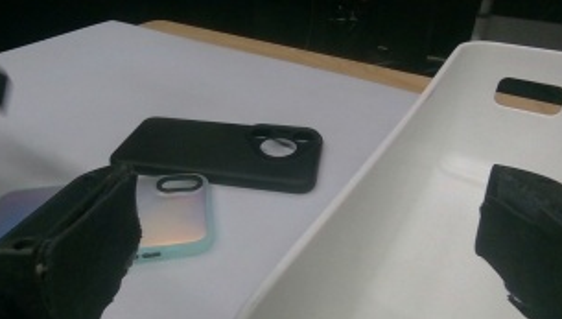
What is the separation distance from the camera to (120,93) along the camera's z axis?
432mm

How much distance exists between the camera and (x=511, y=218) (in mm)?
81

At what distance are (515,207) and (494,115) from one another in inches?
9.36

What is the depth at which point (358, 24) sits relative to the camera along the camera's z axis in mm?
1927

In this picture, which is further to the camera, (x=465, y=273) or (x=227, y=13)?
(x=227, y=13)

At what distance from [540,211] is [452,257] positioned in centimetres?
18.0

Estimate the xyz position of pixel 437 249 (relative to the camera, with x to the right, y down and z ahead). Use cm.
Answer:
(9.4, 5.4, 24.4)

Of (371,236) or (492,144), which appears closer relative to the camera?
(371,236)

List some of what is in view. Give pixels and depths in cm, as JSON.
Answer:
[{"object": "long white tray", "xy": [430, 218], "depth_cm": 26.7}, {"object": "iridescent phone case", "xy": [172, 209], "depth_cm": 26.7}, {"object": "black phone case", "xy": [222, 153], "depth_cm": 31.6}]

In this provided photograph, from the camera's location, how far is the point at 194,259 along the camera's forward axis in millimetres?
240

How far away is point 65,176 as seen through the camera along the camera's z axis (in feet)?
1.012

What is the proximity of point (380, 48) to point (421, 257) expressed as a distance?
1989 millimetres

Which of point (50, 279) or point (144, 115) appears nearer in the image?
point (50, 279)

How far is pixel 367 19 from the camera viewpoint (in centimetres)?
199.8

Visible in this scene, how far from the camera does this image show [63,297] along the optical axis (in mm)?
63

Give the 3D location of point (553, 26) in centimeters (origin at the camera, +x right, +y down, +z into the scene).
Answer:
(94.5, -46.1, 141.7)

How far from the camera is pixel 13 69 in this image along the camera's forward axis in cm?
49.2

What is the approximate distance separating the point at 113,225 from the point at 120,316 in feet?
0.510
